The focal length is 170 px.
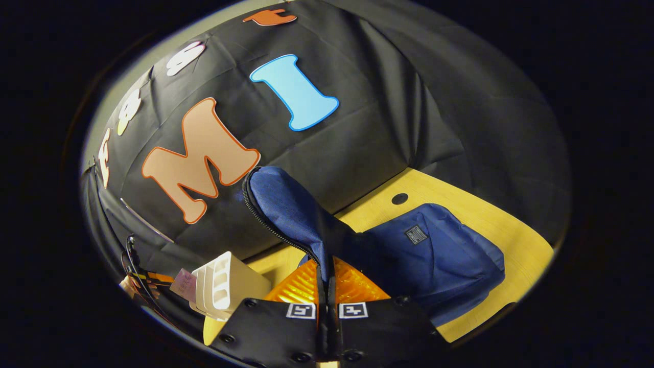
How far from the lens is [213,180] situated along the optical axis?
40.7cm

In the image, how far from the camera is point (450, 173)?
487 millimetres

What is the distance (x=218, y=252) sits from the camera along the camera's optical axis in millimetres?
500

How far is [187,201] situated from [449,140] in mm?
977

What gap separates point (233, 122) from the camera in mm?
371

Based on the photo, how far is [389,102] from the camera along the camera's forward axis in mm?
433

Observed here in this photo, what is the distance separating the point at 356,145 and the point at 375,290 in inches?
17.34

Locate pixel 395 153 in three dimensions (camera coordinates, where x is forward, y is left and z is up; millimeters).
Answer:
(509, -233, 134)

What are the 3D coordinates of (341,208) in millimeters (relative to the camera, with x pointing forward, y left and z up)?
(549, -50, -76)

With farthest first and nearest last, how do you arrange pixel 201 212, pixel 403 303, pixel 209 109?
pixel 201 212, pixel 209 109, pixel 403 303

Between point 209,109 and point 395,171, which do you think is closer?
point 209,109

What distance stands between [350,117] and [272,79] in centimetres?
26.6

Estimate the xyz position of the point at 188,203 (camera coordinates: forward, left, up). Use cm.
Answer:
(39.5, 45.9, -5.7)

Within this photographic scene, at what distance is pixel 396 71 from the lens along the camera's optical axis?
1.305 ft

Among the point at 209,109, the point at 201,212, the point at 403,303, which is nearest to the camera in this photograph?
the point at 403,303

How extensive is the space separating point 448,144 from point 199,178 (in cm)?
88.6

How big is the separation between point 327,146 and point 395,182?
0.280 m

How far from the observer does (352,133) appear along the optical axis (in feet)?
1.462

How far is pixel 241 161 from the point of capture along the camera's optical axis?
16.36 inches

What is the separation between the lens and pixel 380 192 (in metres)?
0.541

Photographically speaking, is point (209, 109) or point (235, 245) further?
point (235, 245)

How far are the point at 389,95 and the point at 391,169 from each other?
0.292 m

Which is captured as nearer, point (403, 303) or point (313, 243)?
point (403, 303)
